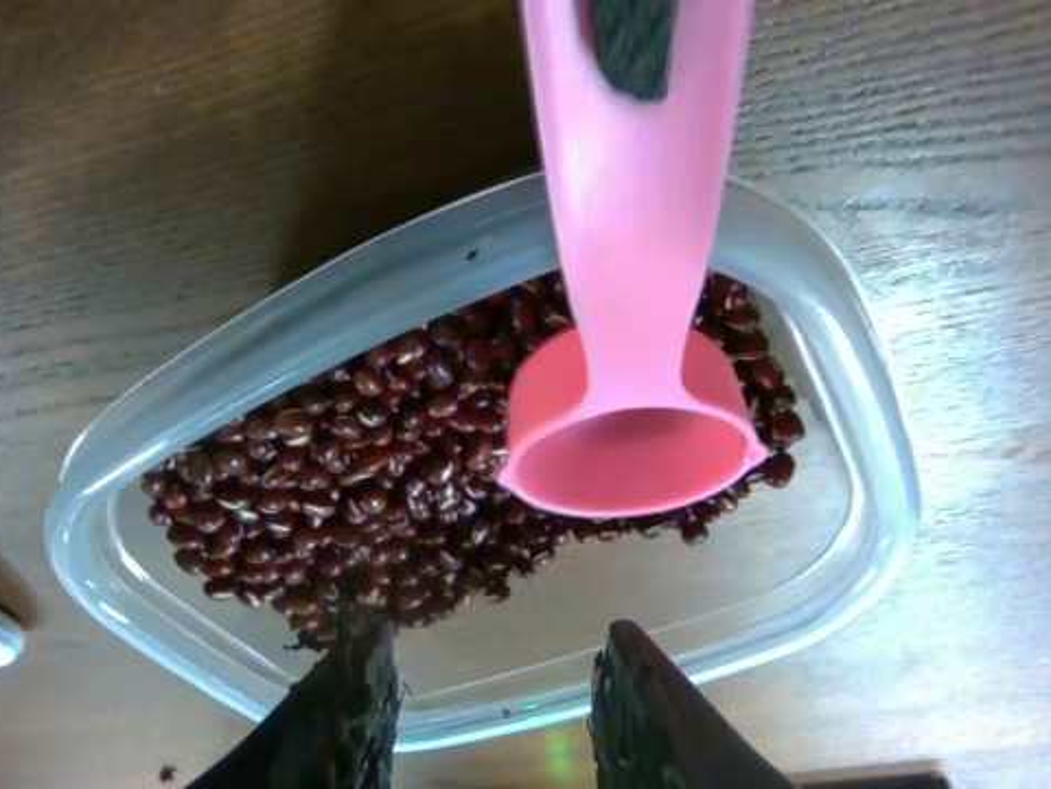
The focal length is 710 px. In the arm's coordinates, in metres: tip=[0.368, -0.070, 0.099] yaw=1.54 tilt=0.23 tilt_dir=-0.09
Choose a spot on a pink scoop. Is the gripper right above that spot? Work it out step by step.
Pink scoop: at (633, 439)
Going straight down, the gripper lands at: (508, 411)
Error right in the image ~ 0.025 m
Error up in the image ~ -0.010 m
Image right, in the arm's axes = (cos(yaw), sin(yaw)) = (cos(1.54), sin(1.54)) = (0.031, 1.000)
Image up, in the arm's axes = (-sin(yaw), cos(yaw)) = (-1.000, 0.031)
Move = error right * image right + error up * image up = 0.025 * (0.031, 1.000) + (-0.010) * (-1.000, 0.031) = (0.011, 0.025) m
Target = tip + move = (0.368, -0.070) + (0.011, 0.025) = (0.379, -0.045) m
Distance to move = sqrt(0.011**2 + 0.025**2) = 0.027 m
Lined up (within 0.02 m)? 0.027 >= 0.02, so no
